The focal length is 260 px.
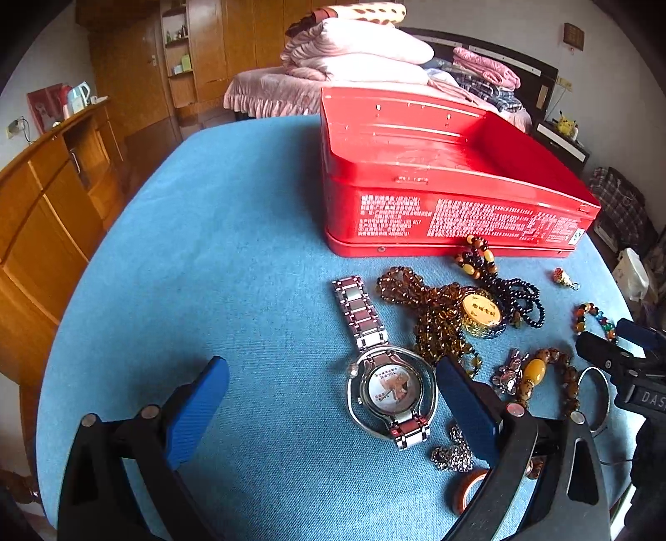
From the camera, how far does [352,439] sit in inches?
3.86

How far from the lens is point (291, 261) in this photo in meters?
0.16

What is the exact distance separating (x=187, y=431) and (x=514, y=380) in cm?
15.1

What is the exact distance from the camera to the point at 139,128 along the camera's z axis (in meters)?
2.18

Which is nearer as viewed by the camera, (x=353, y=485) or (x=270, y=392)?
(x=353, y=485)

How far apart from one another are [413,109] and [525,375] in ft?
1.04

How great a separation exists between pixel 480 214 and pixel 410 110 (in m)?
0.22

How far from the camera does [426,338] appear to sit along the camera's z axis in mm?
121

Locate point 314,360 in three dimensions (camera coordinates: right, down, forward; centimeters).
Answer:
(-0.9, 3.7, 12.1)

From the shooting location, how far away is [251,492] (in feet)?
0.26

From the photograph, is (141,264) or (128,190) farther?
(128,190)

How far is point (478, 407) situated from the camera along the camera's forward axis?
0.07 m

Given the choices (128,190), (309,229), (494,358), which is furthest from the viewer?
(128,190)

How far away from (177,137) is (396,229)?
2612 mm

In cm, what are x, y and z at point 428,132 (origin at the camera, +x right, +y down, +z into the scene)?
(12.9, -20.6, 28.6)

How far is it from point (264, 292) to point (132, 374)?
9.7 cm

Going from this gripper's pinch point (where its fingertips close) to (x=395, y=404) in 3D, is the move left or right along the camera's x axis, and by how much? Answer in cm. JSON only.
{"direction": "right", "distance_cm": 2.8}

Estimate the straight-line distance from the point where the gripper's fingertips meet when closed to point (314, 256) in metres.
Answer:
0.06

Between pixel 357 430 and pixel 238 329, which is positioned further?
pixel 238 329

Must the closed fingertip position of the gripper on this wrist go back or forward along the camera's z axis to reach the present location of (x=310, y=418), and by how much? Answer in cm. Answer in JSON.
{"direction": "back", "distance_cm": 2.7}

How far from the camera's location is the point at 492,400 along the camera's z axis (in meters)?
0.07

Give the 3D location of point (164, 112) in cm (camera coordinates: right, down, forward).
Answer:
(-220.9, -223.8, 223.7)

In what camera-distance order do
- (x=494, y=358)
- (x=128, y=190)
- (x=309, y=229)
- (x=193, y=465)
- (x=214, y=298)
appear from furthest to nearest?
(x=128, y=190) → (x=309, y=229) → (x=214, y=298) → (x=494, y=358) → (x=193, y=465)

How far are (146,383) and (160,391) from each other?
0.01 metres

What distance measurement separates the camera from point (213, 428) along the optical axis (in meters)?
0.10

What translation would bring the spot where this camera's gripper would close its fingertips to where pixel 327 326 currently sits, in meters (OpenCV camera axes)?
(-0.002, -0.013, 0.002)

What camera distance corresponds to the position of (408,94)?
0.800ft
